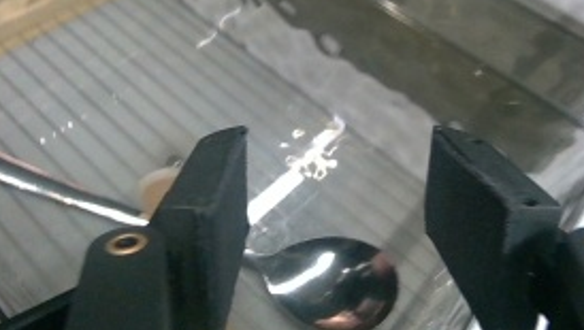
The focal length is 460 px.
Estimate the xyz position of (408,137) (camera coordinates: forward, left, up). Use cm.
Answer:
(21.0, -5.3, 1.3)

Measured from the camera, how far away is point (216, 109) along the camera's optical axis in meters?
0.227

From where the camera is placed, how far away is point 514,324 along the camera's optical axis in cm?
7.6

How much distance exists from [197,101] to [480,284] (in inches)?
6.91

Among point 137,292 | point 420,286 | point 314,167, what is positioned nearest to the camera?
point 137,292

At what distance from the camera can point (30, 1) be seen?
0.777 feet

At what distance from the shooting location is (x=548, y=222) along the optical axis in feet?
0.231

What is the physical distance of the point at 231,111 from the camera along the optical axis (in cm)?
22.7

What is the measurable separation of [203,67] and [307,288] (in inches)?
5.08

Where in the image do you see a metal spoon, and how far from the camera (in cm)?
(331,286), 16.9 cm

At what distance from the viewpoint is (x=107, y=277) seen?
6.2 centimetres

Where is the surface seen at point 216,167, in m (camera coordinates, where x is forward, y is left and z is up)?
(0.087, 0.014, 0.000)

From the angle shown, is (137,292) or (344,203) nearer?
(137,292)

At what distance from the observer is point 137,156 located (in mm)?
208

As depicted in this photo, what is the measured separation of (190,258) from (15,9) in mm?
225

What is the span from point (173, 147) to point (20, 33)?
110 mm

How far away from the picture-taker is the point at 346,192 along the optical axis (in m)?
0.212

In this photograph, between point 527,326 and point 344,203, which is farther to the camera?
point 344,203

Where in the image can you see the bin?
[482, 60]
